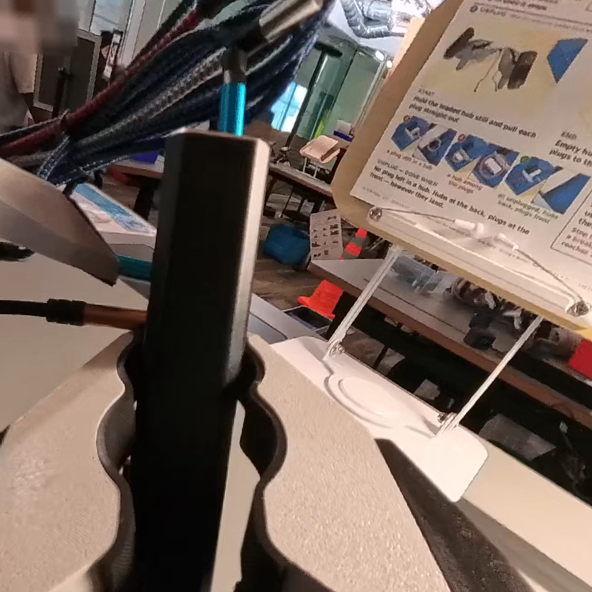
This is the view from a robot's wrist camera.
How far does the camera sit from the black hub near x=196, y=277? Roughly 112 mm
How far does the camera sit from the spot at x=134, y=412? Roughly 105 mm
How far does the camera sit from the spot at x=479, y=517? Roughly 405 mm
How far does the camera sit from the spot at x=529, y=439? Roughly 2810 mm
